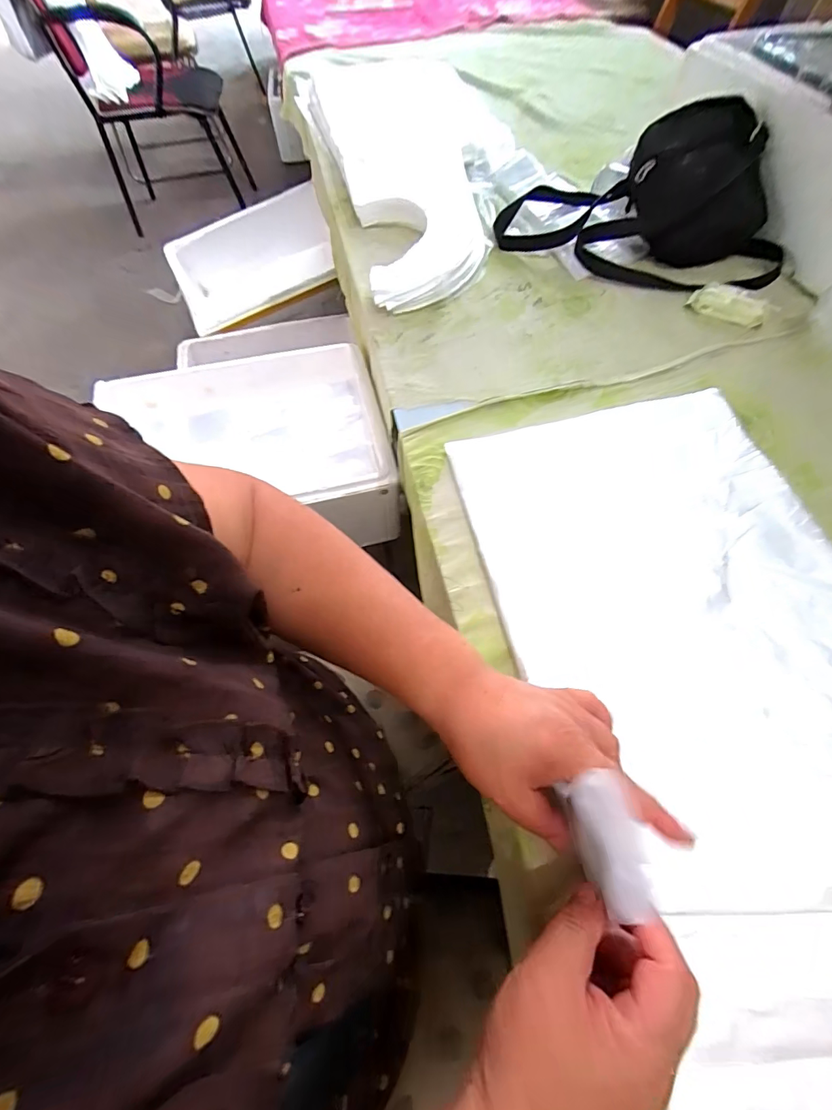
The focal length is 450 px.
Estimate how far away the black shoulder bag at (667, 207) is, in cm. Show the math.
Opposite edges: (497, 246), (781, 246)
True span ≈ 39.0 cm
Apparent span = 781 - 497 = 284 px
Depth = focal length × true span / apparent span = 450 × 39.0 / 284 = 61.8 cm
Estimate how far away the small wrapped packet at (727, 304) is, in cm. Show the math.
Opposite edges: (691, 294), (769, 315)
True span ≈ 10.3 cm
Apparent span = √((769 - 691)² + (315 - 294)²) = 81 px
Depth = focal length × true span / apparent span = 450 × 10.3 / 81 = 57.2 cm
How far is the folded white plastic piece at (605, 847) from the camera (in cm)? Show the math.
Opposite edges: (584, 773), (638, 924)
True span ≈ 7.4 cm
Apparent span = √((638 - 584)² + (924 - 773)²) = 160 px
Depth = focal length × true span / apparent span = 450 × 7.4 / 160 = 20.8 cm
